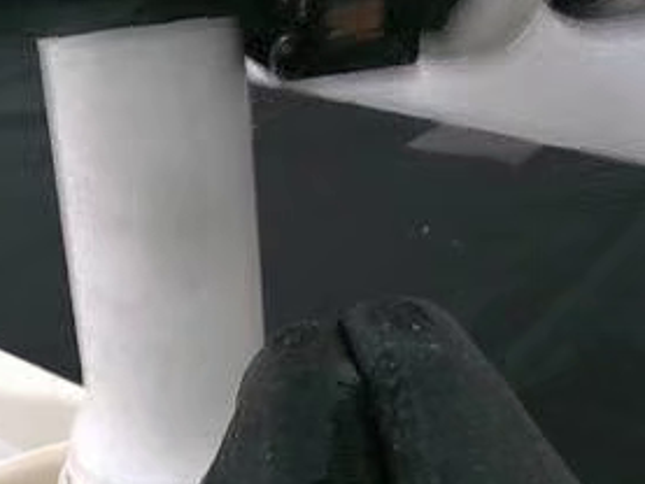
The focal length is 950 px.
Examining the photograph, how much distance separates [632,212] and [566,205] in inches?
1.12

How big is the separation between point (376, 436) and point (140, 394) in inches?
5.02

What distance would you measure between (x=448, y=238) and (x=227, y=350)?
23.1cm

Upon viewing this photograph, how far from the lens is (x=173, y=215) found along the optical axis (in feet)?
0.578

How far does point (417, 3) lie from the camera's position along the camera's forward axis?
0.516 ft

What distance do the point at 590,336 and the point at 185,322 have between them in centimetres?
19.9

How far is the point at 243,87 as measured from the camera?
0.576 feet

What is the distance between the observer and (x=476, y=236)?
413mm

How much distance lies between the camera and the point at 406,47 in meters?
0.164

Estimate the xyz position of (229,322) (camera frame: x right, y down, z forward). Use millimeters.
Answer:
(-19, 16, 192)

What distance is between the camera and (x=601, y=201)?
0.439m

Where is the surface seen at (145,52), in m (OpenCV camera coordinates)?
(-0.030, -0.032, 0.157)

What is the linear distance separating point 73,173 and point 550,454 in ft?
0.420

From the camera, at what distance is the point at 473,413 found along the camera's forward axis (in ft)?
0.234

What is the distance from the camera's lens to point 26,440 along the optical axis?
0.866 ft

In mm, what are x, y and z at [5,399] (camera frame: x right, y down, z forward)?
(-91, 45, 269)

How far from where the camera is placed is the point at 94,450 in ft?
0.661

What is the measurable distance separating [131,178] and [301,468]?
0.114m
